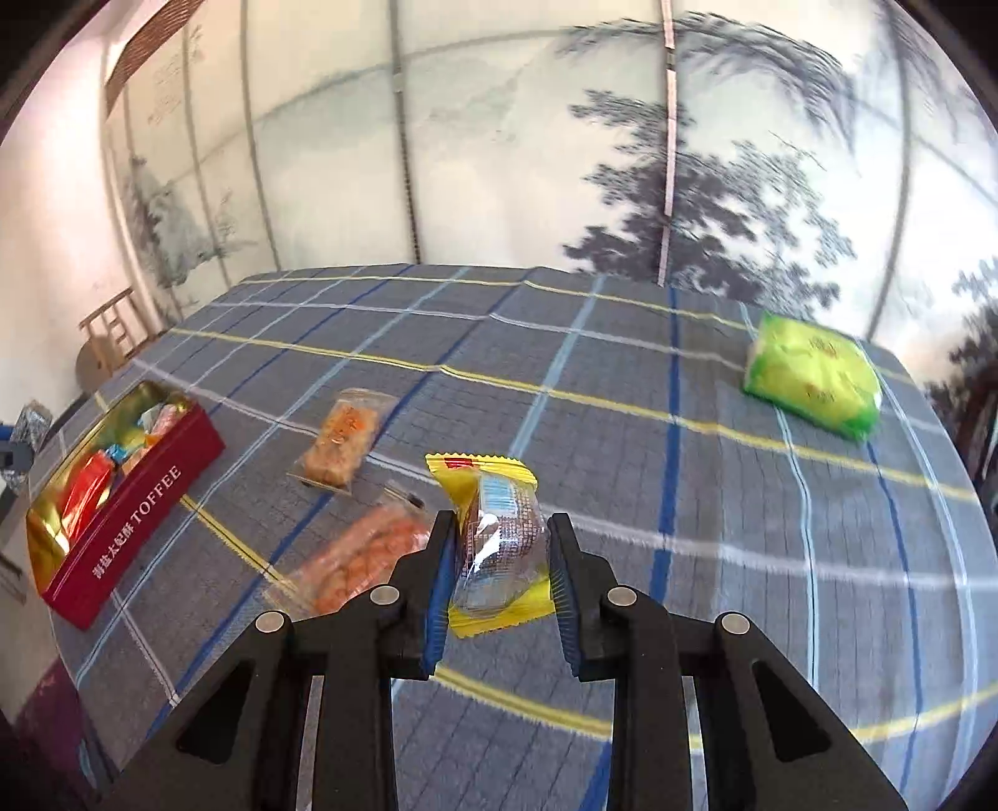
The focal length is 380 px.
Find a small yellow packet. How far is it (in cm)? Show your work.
Location: (504, 587)
Opposite edges: (459, 544), (546, 531)
Apparent span = √((546 − 459)² + (544 − 531)²) = 88 px
True span ≈ 2.5 cm
Distance from the camera = focal length × true span / apparent span = 380 × 2.5 / 88 = 10.8 cm
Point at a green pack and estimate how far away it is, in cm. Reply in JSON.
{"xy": [809, 370], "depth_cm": 24.3}
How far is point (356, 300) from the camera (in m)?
0.496
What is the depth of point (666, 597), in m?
0.170
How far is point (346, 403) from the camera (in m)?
0.282
